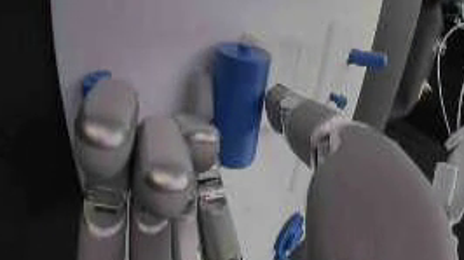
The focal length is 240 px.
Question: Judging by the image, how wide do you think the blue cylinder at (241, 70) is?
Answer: 2.9 centimetres

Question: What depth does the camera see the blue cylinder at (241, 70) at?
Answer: 12.8 centimetres

